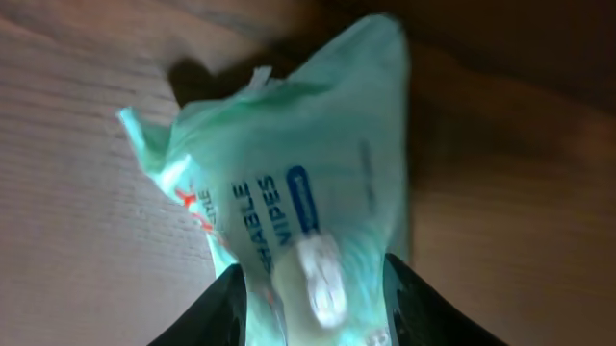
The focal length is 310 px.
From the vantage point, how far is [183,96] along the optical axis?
0.097 m

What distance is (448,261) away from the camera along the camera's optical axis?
12.7cm

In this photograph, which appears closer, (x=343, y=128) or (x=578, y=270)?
(x=343, y=128)

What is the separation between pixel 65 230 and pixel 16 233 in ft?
0.065

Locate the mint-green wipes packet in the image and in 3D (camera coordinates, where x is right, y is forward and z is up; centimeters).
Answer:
[290,183], at (-0.4, 8.9, -0.3)

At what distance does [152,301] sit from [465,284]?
0.138 m

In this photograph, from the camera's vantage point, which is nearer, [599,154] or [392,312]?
[392,312]

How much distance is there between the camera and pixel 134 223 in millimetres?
119

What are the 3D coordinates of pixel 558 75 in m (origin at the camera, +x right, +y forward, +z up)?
(0.077, 0.093, 0.029)

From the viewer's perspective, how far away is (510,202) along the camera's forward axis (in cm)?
11.4

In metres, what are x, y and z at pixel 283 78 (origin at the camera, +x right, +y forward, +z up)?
(-0.007, 0.094, 0.028)

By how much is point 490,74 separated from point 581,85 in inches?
1.14

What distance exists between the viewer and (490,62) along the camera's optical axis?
0.092 meters

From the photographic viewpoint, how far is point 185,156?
0.090 metres

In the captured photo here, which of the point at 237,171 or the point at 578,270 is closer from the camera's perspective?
the point at 237,171

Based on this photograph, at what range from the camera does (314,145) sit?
0.297ft

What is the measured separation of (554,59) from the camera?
9.1cm

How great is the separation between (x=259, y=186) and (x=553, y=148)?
3.90 inches
